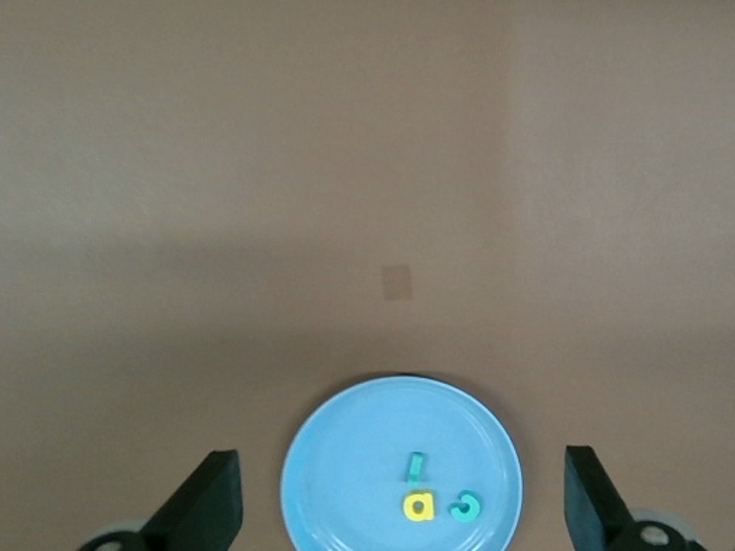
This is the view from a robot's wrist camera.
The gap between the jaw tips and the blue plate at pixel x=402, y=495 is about 0.344 m.
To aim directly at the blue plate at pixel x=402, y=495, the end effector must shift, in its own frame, down.
